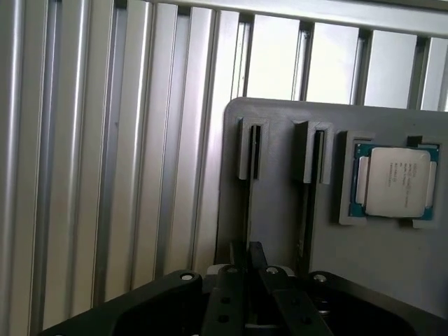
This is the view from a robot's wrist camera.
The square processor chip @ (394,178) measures 5.2 cm across.
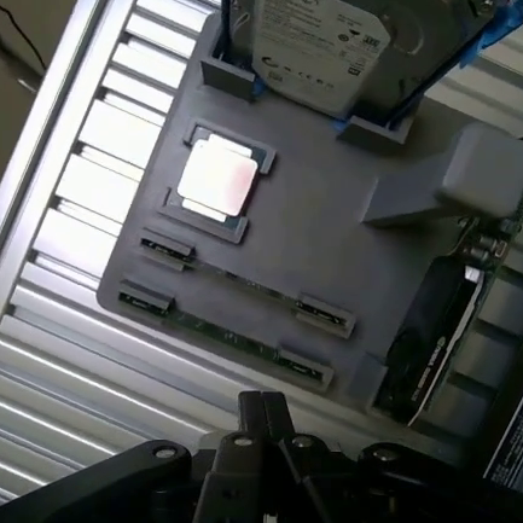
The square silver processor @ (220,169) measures 4.2 cm across.
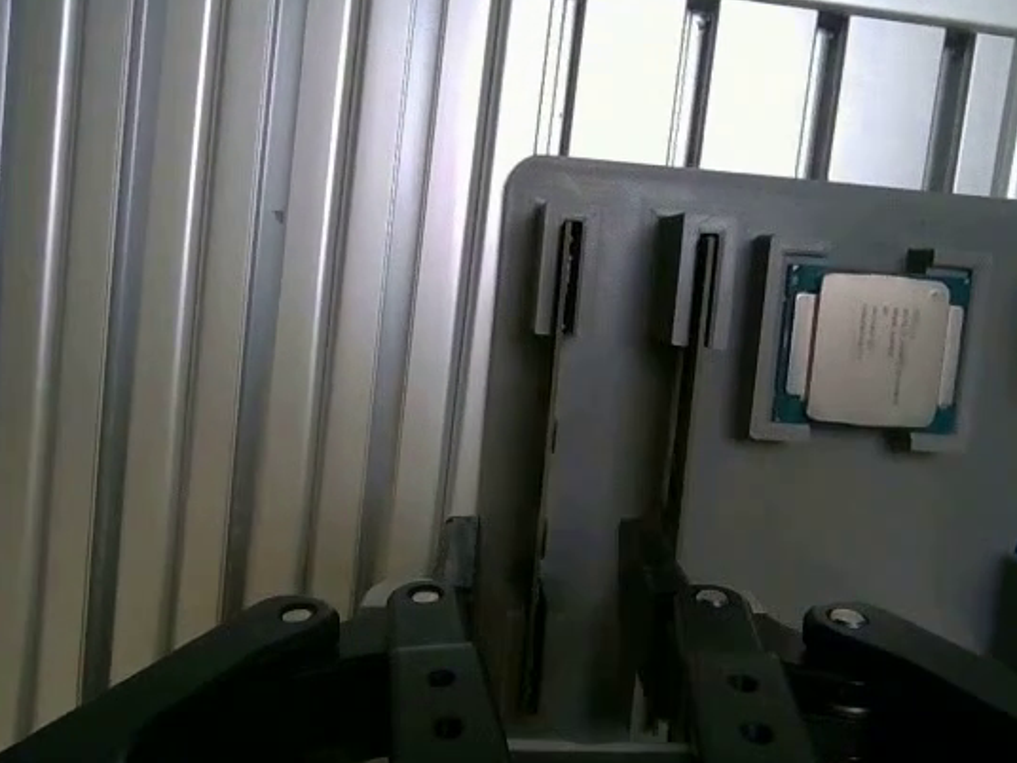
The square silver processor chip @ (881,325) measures 3.8 cm across.
